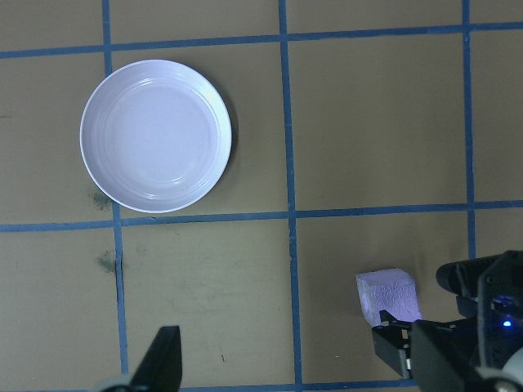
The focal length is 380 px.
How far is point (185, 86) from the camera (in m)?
0.507
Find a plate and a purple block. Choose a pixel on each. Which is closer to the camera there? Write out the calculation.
Plate: pixel (156, 135), depth ≈ 51.4 cm
Purple block: pixel (388, 296), depth ≈ 45.1 cm
Compare the depths: 45.1 < 51.4
Closer: purple block
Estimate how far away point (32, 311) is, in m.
0.526
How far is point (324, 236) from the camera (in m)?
0.514
